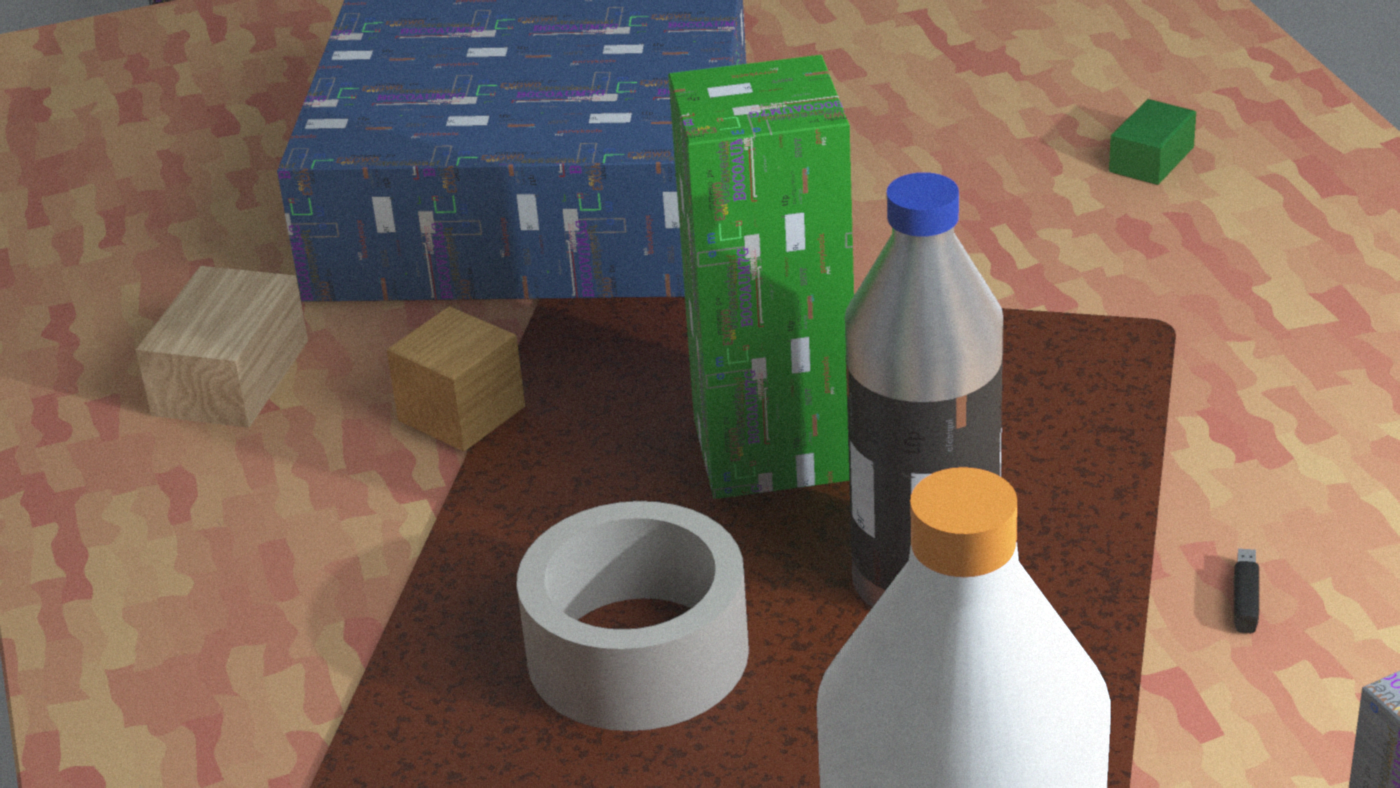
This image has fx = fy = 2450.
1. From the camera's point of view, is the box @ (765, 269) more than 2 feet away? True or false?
true
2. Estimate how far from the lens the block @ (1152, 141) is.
It's 4.6 feet away.
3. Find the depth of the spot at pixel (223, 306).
4.2 feet from the camera.
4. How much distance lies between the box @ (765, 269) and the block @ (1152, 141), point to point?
I'd say 1.2 feet.
